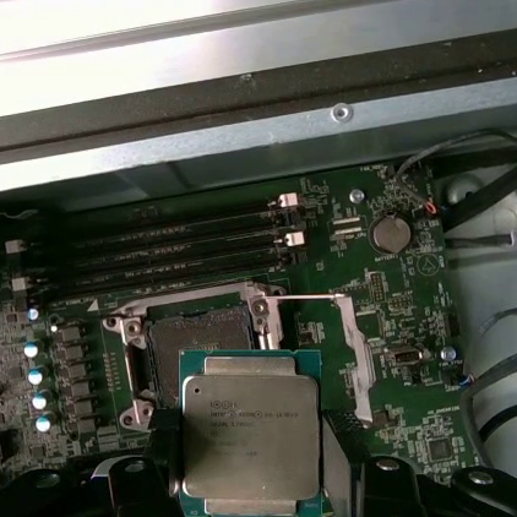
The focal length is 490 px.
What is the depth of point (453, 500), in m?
0.099
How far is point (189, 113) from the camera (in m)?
0.122
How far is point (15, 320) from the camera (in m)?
0.271
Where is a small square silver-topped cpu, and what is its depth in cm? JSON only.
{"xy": [251, 429], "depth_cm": 14.5}
